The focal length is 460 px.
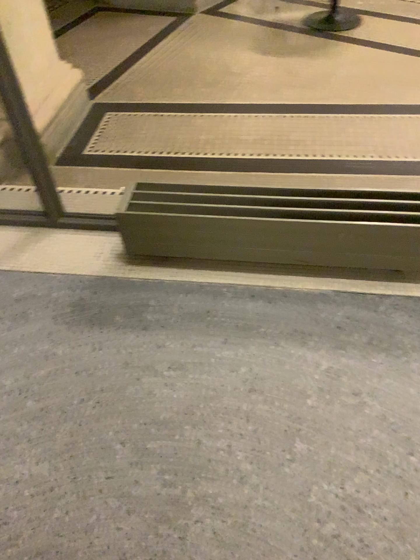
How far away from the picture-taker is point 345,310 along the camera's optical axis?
5.46ft

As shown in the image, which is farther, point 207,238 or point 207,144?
point 207,144

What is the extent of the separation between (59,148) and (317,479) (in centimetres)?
215

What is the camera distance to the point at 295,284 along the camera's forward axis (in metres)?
1.76

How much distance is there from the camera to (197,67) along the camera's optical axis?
3.25 m

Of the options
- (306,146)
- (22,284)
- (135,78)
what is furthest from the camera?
(135,78)

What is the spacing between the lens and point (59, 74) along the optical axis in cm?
275

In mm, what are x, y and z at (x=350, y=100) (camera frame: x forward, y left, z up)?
(2783, -848, 1043)

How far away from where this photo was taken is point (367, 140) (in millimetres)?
2473

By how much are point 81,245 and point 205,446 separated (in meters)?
1.05

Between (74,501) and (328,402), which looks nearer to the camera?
(74,501)

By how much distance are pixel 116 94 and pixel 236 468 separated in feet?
8.41

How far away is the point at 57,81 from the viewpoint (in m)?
2.72

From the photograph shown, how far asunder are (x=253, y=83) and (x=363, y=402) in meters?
2.31

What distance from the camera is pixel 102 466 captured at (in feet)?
4.35

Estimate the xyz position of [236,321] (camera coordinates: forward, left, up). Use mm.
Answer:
(1657, -97, -170)

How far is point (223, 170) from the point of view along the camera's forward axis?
7.52 ft

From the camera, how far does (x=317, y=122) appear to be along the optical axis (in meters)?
2.63

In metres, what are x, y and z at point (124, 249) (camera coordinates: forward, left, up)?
(1.82, 0.33, 0.10)

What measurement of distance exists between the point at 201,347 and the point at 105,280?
516 millimetres

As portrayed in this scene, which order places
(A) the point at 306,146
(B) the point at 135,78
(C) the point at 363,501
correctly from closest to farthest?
(C) the point at 363,501
(A) the point at 306,146
(B) the point at 135,78

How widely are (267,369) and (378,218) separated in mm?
632

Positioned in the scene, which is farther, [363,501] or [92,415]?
[92,415]
